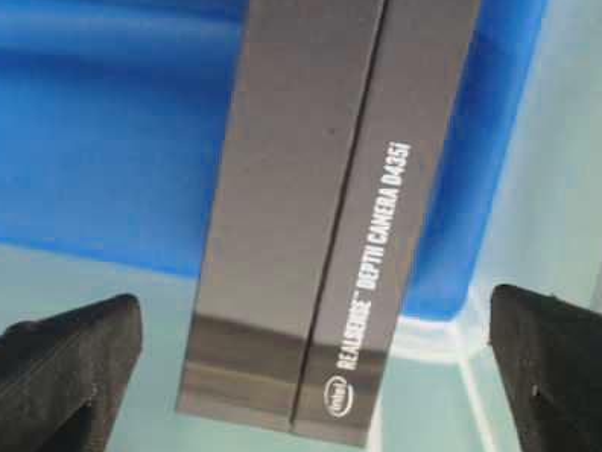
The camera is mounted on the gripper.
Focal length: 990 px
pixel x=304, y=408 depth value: 10.1 in
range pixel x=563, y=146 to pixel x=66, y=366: 7.8 in
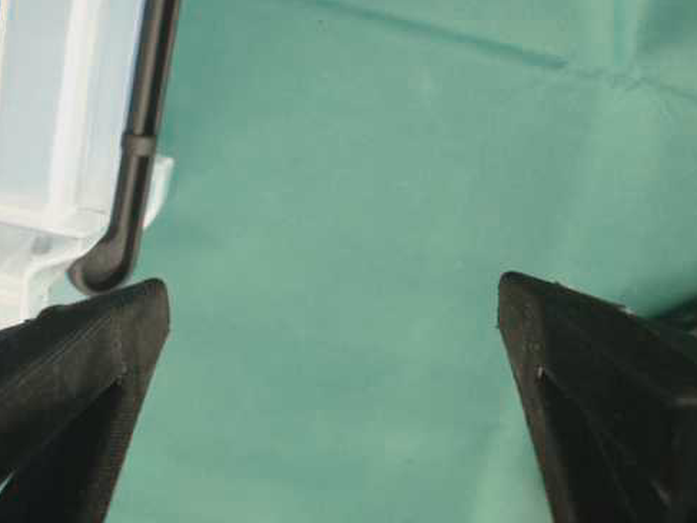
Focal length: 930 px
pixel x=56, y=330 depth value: 4.7 in
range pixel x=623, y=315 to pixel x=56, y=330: 2.9 in
